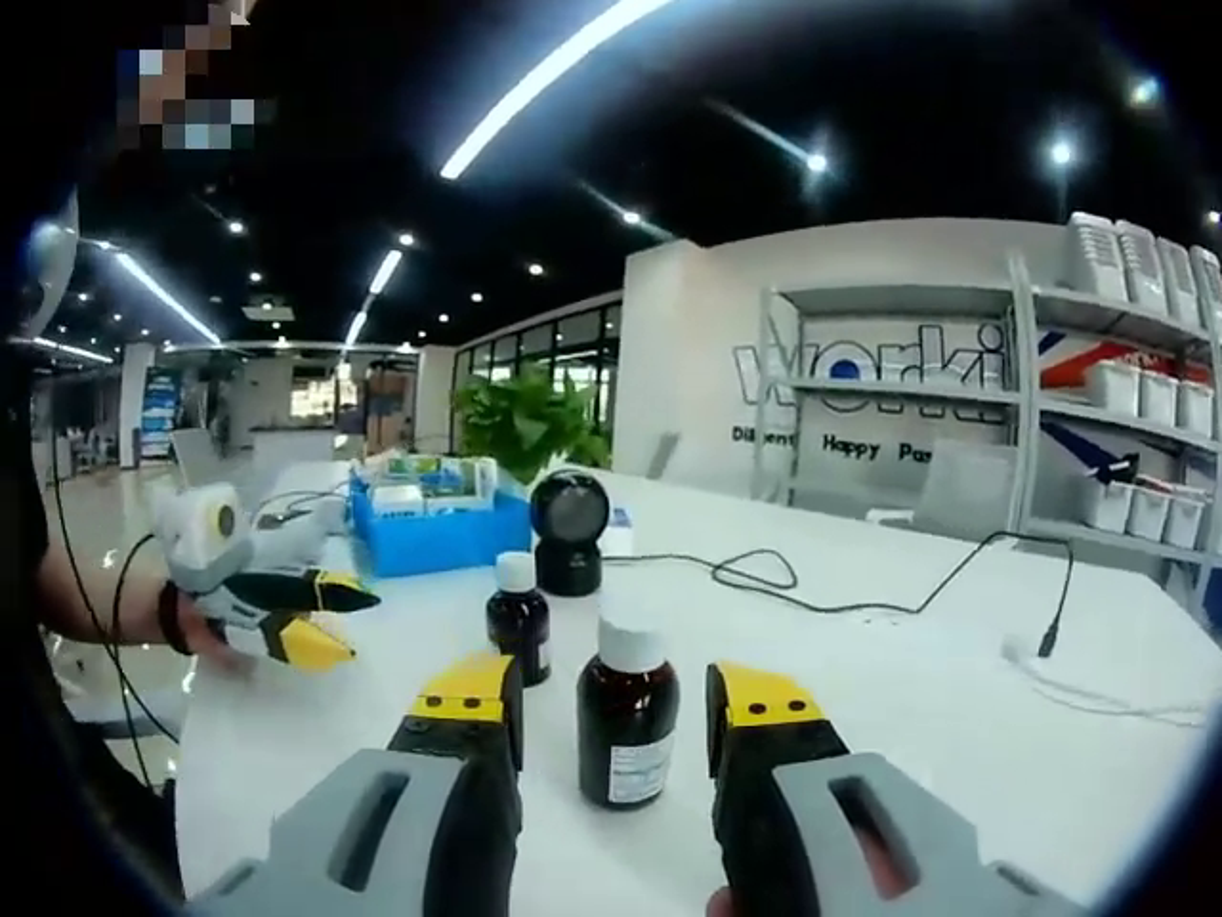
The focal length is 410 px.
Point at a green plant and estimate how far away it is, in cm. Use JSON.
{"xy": [520, 421], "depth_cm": 75.2}
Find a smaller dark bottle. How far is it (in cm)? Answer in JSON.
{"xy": [520, 625], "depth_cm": 26.1}
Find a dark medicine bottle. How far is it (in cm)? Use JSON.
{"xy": [631, 682], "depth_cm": 15.1}
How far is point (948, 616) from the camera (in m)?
0.350
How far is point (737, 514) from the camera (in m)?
0.894
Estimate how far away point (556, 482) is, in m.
0.442
